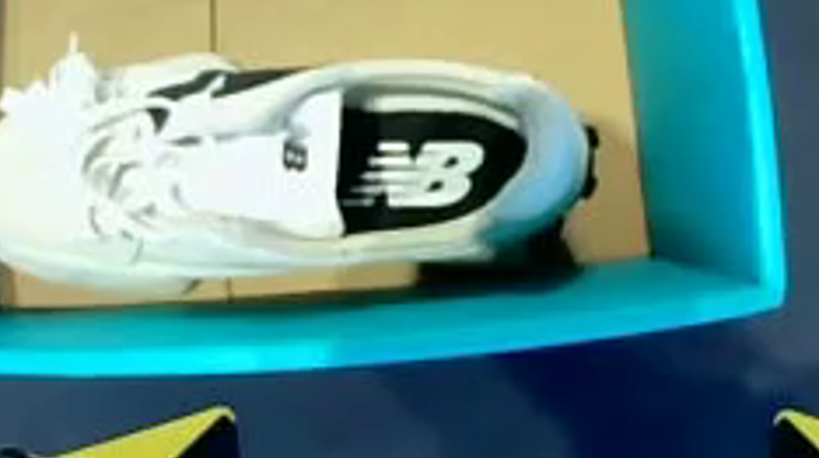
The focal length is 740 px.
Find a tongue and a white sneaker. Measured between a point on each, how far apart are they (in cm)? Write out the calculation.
Tongue: pixel (267, 180), depth ≈ 25.1 cm
White sneaker: pixel (166, 173), depth ≈ 25.7 cm
Difference in the image plane ≈ 4.4 cm
Depth difference = 25.7 − 25.1 = 0.6 cm
Total distance = √(difference in the image plane² + depth difference²) = √(4.4² + 0.6²) = 4.4 cm
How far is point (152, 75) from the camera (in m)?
0.294
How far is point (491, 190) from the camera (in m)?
0.310
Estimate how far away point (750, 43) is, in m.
0.232
